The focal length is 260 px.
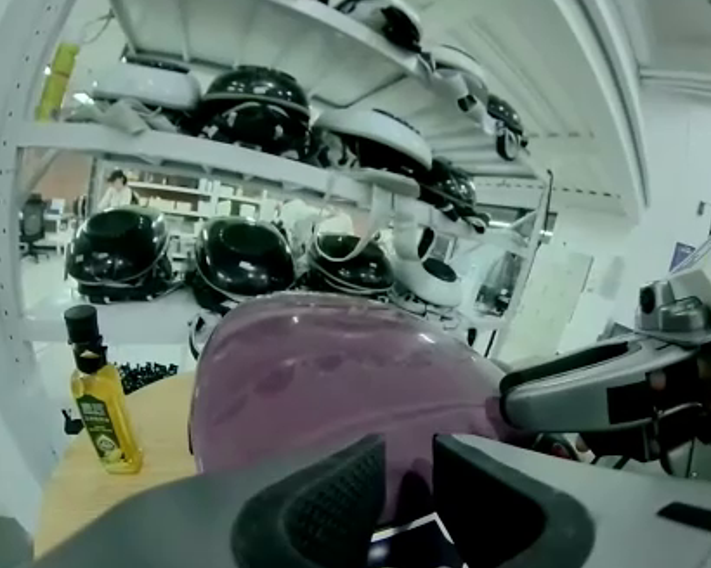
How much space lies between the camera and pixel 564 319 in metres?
3.133

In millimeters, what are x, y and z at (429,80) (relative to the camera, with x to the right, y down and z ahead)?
(194, -617, 665)

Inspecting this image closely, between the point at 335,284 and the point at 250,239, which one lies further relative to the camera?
the point at 335,284

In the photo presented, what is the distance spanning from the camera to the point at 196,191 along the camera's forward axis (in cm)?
452.6

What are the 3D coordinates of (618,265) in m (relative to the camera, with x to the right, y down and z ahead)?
(3.800, -0.358, 2.699)

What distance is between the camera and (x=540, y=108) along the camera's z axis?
6.080 feet

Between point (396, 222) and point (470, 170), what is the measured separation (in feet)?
3.660

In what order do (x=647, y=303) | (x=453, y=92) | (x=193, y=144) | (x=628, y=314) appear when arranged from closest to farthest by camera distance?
(x=647, y=303) < (x=193, y=144) < (x=453, y=92) < (x=628, y=314)

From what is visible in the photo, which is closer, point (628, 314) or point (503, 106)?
point (503, 106)

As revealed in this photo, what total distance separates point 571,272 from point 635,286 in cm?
100.8

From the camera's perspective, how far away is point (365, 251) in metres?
0.895

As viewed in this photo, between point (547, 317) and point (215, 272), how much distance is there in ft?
14.051

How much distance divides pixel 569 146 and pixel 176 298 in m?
3.509

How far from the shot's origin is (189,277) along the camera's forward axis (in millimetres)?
789

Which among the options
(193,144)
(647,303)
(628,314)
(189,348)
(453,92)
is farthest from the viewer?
(628,314)

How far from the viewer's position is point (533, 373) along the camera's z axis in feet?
0.512

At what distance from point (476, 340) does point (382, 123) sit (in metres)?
0.982

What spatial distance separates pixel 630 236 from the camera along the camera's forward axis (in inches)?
101.81

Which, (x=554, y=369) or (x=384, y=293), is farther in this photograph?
(x=384, y=293)

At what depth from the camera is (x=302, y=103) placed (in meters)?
0.650

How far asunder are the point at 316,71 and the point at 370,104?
27.3cm

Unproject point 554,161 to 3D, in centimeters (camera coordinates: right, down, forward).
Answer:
(253.5, -170.1, 271.2)

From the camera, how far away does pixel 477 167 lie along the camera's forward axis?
1.400 m
